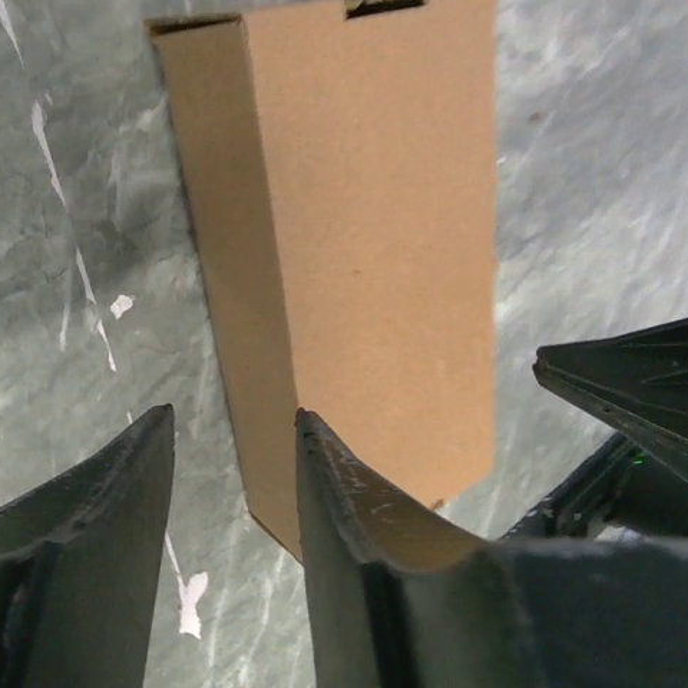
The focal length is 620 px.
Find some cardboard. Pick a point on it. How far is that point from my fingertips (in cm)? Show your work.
Where the fingertips would meet: at (233, 420), depth: about 14.9 cm
Cardboard: at (334, 122), depth: about 16.4 cm
Forward = object depth - fingertip depth = 16.4 - 14.9 = 1.5 cm
Right of the fingertips: about 2.6 cm
Down from the fingertips: about -7.7 cm
Straight-line distance = sqrt(forward^2 + right^2 + down^2) = sqrt(1.5^2 + 2.6^2 + (-7.7)^2) = 8.3 cm
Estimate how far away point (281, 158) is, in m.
0.160
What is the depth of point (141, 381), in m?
0.209
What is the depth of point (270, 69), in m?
0.150
